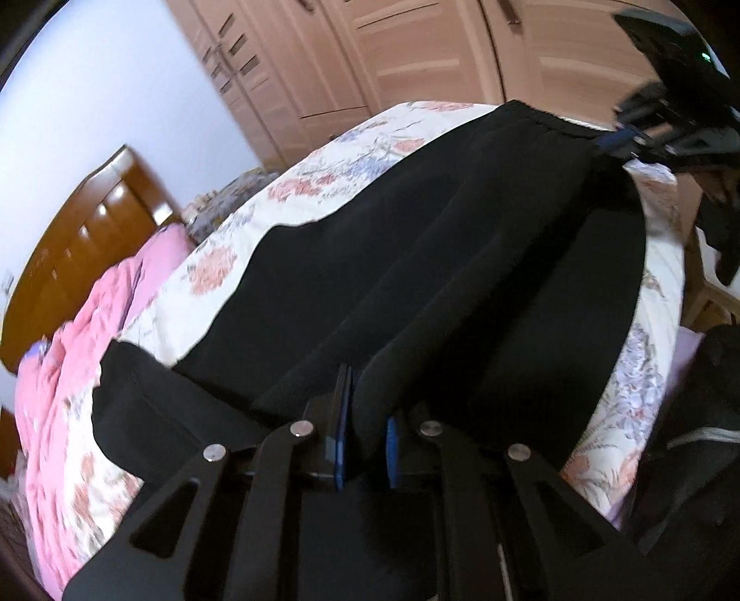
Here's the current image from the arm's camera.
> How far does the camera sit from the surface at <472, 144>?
The surface at <472, 144> sits about 25.3 cm away.
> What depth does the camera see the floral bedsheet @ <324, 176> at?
39.9 cm, roughly.
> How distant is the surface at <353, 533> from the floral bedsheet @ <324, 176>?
Estimated: 42.8 cm.
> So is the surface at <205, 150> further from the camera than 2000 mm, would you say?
no
